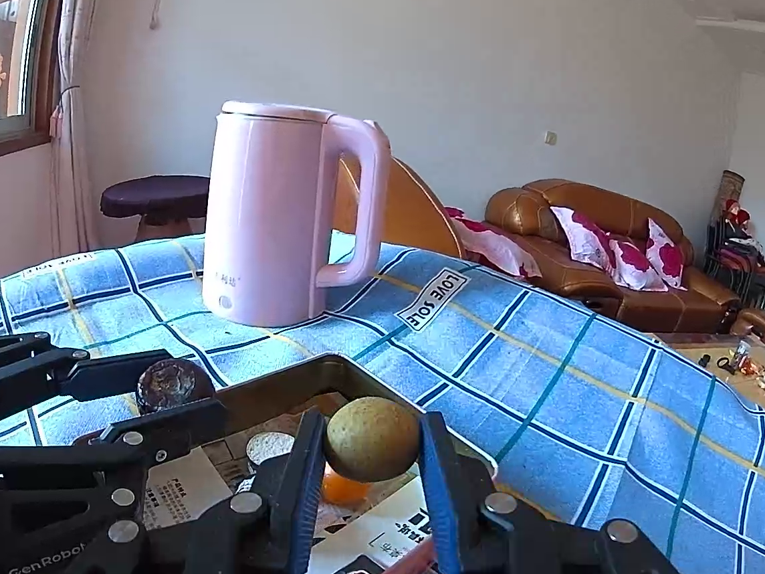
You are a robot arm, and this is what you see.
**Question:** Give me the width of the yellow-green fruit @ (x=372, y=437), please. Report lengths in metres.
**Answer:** 0.025

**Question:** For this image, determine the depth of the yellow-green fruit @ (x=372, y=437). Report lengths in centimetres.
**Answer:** 10.6

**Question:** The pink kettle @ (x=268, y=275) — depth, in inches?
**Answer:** 15.3

